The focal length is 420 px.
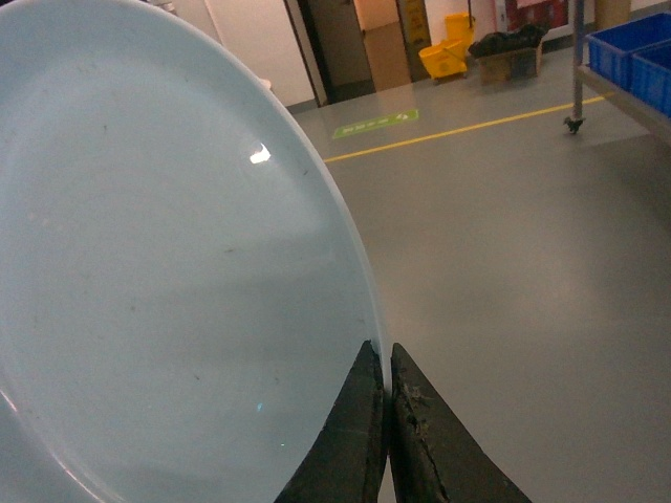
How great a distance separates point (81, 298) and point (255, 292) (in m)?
0.069

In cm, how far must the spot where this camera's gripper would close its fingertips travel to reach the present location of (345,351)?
0.9

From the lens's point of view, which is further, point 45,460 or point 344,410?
point 45,460

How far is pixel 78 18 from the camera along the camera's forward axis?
0.367ft

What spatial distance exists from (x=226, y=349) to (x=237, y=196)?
0.045 meters

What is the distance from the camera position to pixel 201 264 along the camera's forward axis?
0.392ft

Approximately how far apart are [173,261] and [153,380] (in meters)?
0.041

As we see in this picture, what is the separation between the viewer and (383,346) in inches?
3.47

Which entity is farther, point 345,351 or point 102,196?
point 102,196

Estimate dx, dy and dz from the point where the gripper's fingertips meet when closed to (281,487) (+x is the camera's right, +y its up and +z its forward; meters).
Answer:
(-0.026, -0.042, 0.018)

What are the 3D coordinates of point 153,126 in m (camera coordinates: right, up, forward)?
(-0.053, 0.038, 0.117)

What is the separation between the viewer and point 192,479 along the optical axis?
132 mm

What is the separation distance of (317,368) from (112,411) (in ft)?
0.275

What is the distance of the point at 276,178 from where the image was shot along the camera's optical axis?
10.3cm

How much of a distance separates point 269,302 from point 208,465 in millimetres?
60

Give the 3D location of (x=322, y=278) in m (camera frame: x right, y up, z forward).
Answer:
(-0.005, -0.004, 0.102)

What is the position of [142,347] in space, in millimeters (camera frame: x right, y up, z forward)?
(-64, -28, 135)

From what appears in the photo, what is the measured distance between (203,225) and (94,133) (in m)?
0.047

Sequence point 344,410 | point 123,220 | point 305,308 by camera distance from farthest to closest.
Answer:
point 123,220, point 305,308, point 344,410

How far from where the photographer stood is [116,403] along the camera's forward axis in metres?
0.142

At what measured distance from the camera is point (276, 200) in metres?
0.104

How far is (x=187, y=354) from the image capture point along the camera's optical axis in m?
0.129

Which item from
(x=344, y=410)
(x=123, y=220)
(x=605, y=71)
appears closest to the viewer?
(x=344, y=410)

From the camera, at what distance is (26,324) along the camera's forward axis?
0.148m

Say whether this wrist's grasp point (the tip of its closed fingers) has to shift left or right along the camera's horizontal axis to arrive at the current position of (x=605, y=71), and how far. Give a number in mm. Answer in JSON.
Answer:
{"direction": "right", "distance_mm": 1164}

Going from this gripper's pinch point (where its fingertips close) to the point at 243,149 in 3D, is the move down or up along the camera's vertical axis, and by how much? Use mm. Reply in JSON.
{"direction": "up", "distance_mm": 51}

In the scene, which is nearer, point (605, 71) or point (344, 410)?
point (344, 410)
